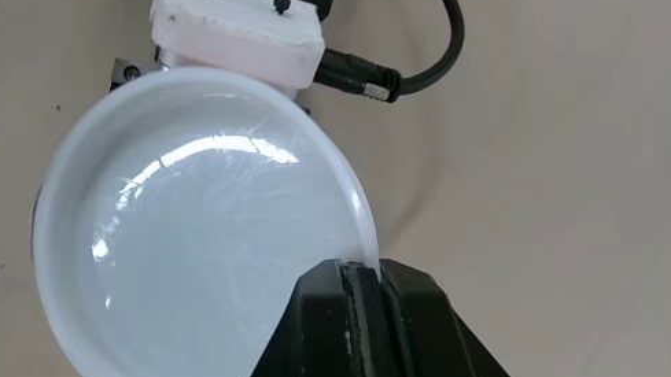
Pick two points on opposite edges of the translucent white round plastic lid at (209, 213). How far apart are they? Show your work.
Actual span ≈ 7.0 cm
Endpoints: (81, 372), (297, 106)
Apparent span = √((297 - 81)² + (372 - 106)²) = 343 px
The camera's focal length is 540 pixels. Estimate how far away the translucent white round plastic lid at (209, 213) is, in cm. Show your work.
Distance from the camera = focal length × actual span / apparent span = 540 × 7.0 / 343 = 11.0 cm
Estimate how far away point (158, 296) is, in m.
0.117
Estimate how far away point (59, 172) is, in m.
0.109
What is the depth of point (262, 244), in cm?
11.5
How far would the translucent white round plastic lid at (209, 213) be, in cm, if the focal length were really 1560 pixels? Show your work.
Distance from the camera = focal length × actual span / apparent span = 1560 × 7.0 / 343 = 31.8 cm
